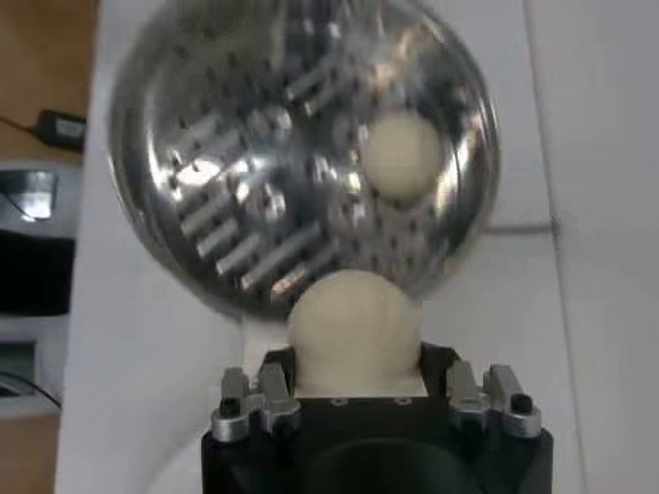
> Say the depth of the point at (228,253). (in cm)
Approx. 38.0 centimeters
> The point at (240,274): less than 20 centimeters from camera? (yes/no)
No
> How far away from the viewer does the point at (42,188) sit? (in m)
Approx. 1.070 meters
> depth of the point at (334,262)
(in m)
Approx. 0.388 meters
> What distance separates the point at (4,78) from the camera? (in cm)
Approx. 131.6 centimeters
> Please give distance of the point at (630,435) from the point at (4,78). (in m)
Approx. 1.682 meters
